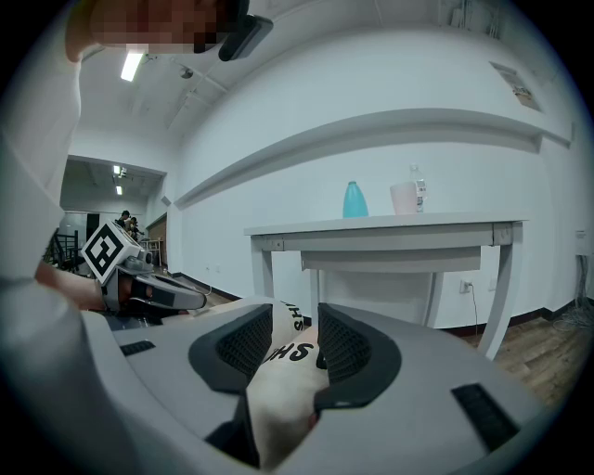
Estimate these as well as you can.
If I'm looking through this camera, how far away is point (226, 281)? Reply in plain English.
The camera is 1542 millimeters from point (226, 281).

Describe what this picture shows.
A fisheye view from a gripper shows its two black fingers in front of a white-walled room with a pale table that has a few items on top.

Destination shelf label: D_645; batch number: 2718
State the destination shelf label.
The destination shelf label is D_645.

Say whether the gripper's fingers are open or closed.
Open, with a gap between them.

Is the pale cup at (403, 198) located more distant from the camera compared to the teal container at (354, 199)? Write 1 for yes and 0 for no.
0

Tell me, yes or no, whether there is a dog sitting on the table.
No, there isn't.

Tell me by how much point (392, 259) is farther from the camera than the white table at (389, 225). Reply in plain English.
61 millimeters behind.

